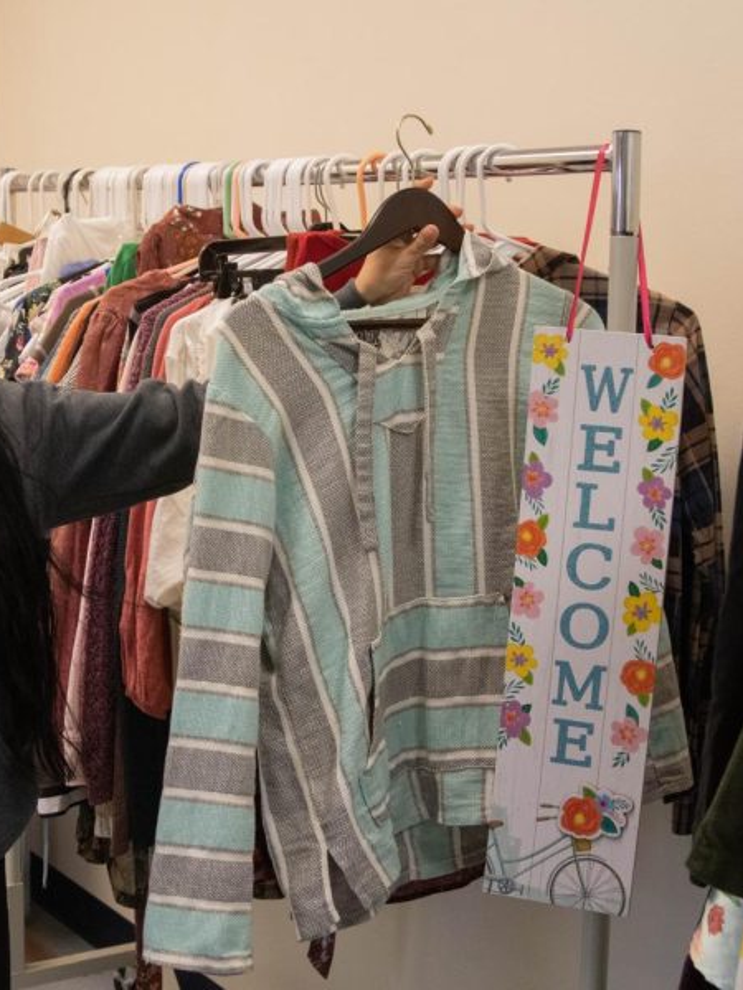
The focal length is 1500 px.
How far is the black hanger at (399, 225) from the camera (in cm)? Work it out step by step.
Edges: (316, 264), (463, 232)
True size ≈ 16.0 cm
Size in pixels = sqrt((463 - 316)^2 + (264 - 232)^2) = 150 px
Depth = focal length * true size / size in pixels = 1500 * 16.0 / 150 = 160.0 cm
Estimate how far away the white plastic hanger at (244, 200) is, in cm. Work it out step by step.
Edges: (249, 160), (248, 235)
True size ≈ 11.0 cm
Size in pixels = sqrt((249 - 248)^2 + (235 - 160)^2) = 75 px
Depth = focal length * true size / size in pixels = 1500 * 11.0 / 75 = 220.0 cm
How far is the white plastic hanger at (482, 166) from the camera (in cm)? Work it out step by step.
Edges: (488, 146), (519, 264)
True size ≈ 14.7 cm
Size in pixels = sqrt((519 - 488)^2 + (264 - 146)^2) = 122 px
Depth = focal length * true size / size in pixels = 1500 * 14.7 / 122 = 180.7 cm
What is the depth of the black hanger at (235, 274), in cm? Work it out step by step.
Edges: (196, 271), (283, 268)
True size ≈ 11.5 cm
Size in pixels = sqrt((283 - 196)^2 + (271 - 268)^2) = 87 px
Depth = focal length * true size / size in pixels = 1500 * 11.5 / 87 = 198.3 cm
